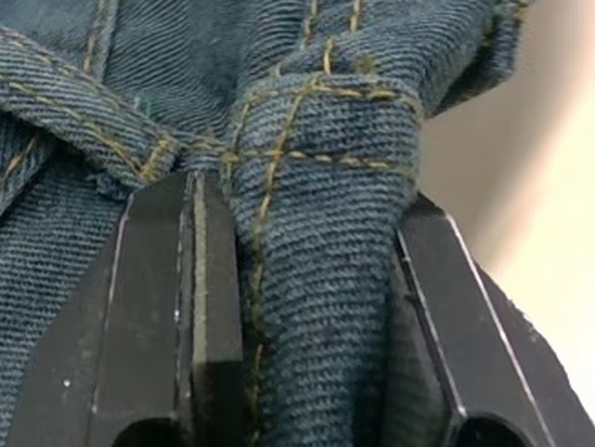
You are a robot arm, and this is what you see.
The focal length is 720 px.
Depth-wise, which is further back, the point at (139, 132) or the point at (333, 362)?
point at (139, 132)

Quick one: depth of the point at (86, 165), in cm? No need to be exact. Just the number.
10

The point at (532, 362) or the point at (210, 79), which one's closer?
point at (532, 362)

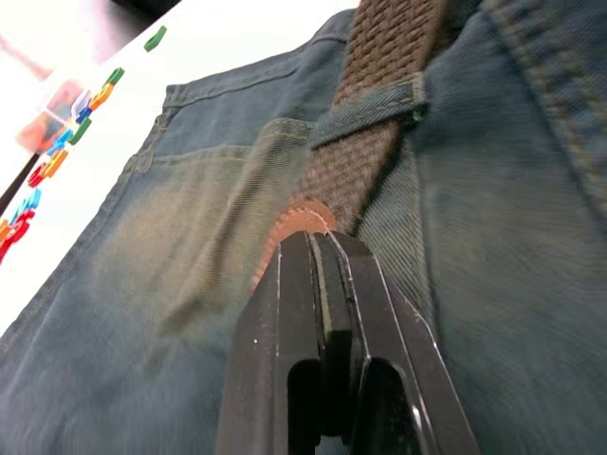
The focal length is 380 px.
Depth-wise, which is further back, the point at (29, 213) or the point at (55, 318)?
point at (29, 213)

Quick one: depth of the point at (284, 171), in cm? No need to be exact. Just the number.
16

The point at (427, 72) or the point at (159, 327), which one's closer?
point at (427, 72)

